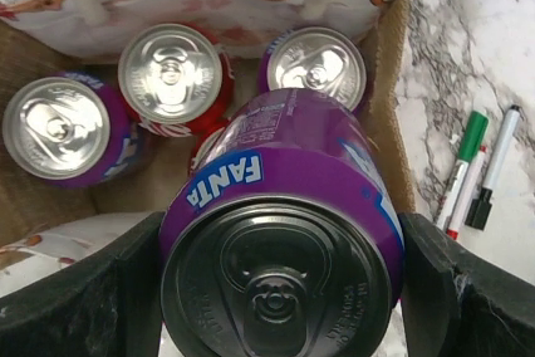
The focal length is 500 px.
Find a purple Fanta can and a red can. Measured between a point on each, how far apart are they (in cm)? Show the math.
Purple Fanta can: at (283, 241), depth: about 10.9 cm
Red can: at (176, 76), depth: about 26.4 cm
Gap across the image: about 9.0 cm
Depth gap = 26.4 - 10.9 = 15.5 cm
Straight-line distance = sqrt(gap across the image^2 + depth gap^2) = sqrt(9.0^2 + 15.5^2) = 17.9 cm
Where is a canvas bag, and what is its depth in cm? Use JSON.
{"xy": [75, 25], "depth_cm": 26.0}
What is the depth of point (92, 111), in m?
0.262
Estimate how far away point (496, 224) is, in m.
0.401
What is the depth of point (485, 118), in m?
0.389
